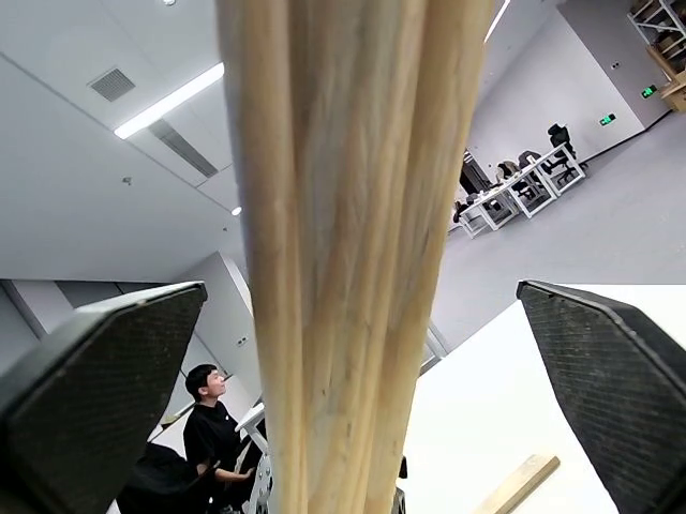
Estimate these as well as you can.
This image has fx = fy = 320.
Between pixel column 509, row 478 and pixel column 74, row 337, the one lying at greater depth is pixel column 509, row 478.
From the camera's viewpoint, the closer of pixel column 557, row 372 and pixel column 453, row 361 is pixel column 557, row 372.
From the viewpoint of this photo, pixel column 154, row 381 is 71 mm away.
